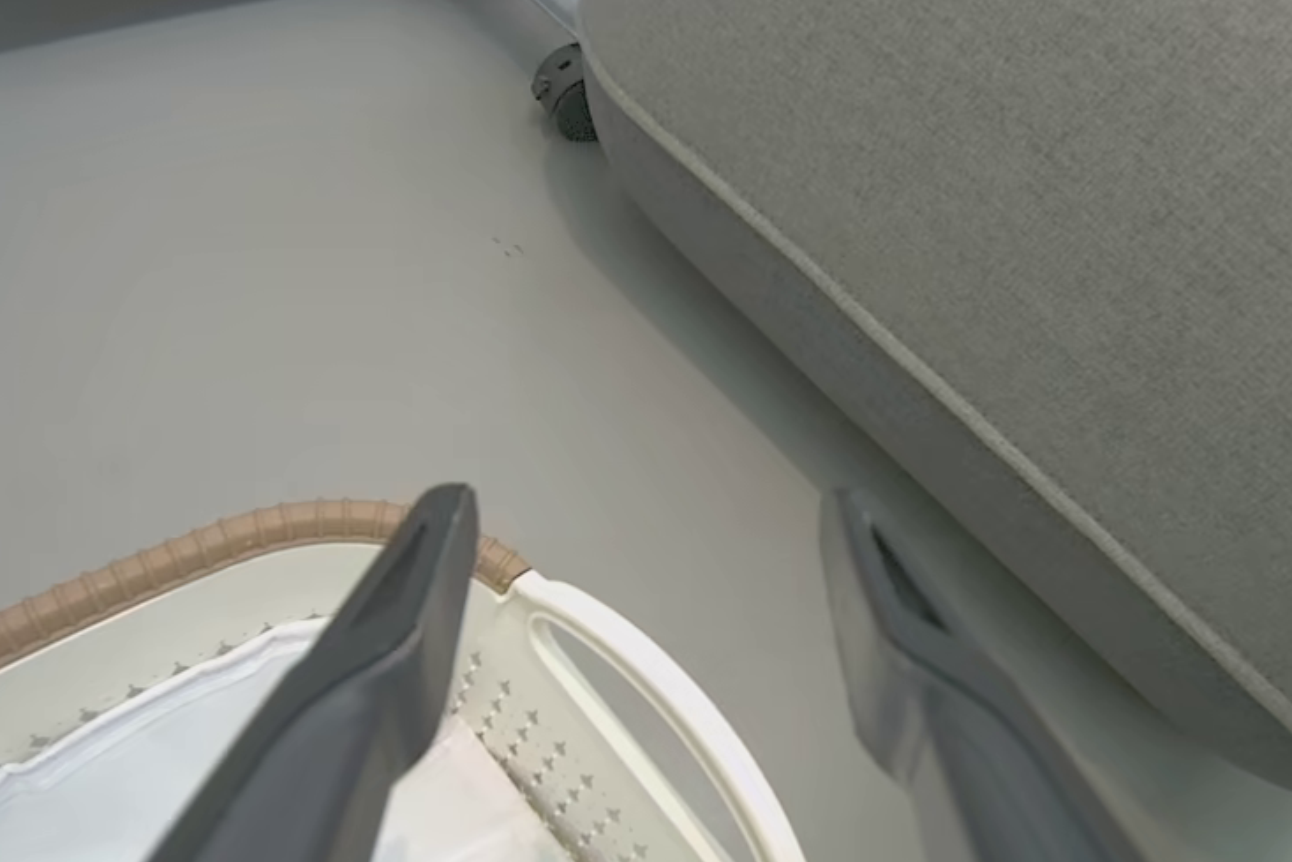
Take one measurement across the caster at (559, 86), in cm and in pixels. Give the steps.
Real size ≈ 5.4 cm
Opposite edges: (554, 52), (568, 137)
Size in pixels = √((568 − 554)² + (137 − 52)²) = 86 px
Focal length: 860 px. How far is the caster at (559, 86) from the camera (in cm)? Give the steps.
Depth = focal length × real size ÷ size in pixels = 860 × 5.4 ÷ 86 = 54.0 cm
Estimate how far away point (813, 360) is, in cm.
44.1
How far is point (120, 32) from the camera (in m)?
0.516
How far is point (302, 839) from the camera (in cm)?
6.5
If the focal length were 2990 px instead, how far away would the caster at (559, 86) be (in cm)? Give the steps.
Depth = focal length × real size ÷ size in pixels = 2990 × 5.4 ÷ 86 = 187.7 cm
